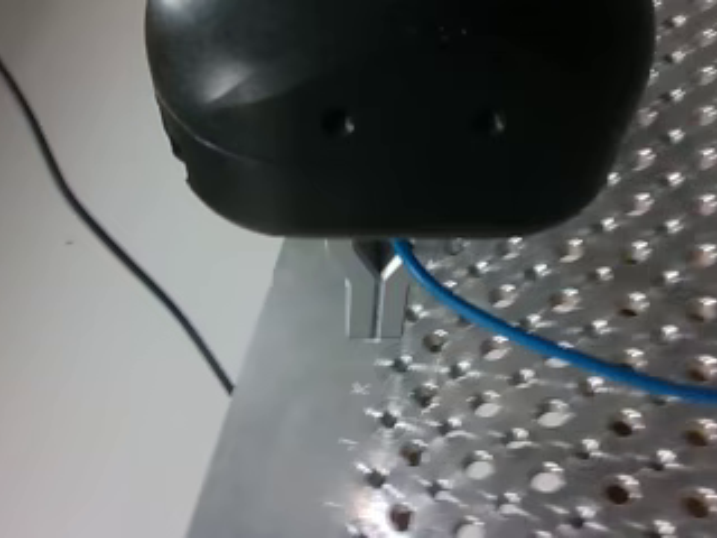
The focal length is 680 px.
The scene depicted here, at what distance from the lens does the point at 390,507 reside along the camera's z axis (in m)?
0.212

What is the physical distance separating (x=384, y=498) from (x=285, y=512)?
0.033 m

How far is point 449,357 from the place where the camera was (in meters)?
0.233

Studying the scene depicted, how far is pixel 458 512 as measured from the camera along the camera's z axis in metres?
0.206

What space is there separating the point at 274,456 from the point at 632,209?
15.0 centimetres

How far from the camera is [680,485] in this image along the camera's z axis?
19.3 cm

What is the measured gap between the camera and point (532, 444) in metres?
0.210

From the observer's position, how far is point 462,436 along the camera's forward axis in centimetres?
21.7

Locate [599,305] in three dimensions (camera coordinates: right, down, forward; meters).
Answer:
(0.078, 0.012, 0.226)

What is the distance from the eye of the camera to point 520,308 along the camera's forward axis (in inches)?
9.23

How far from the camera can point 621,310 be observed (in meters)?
0.227

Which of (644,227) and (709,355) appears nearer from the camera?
(709,355)

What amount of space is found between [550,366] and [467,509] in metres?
0.052

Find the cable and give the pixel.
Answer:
(536, 346)

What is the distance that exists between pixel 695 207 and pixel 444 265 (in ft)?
0.279

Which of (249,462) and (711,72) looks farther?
(711,72)

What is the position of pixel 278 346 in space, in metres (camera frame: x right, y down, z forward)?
(-0.030, 0.029, 0.255)

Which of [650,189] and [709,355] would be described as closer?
[709,355]
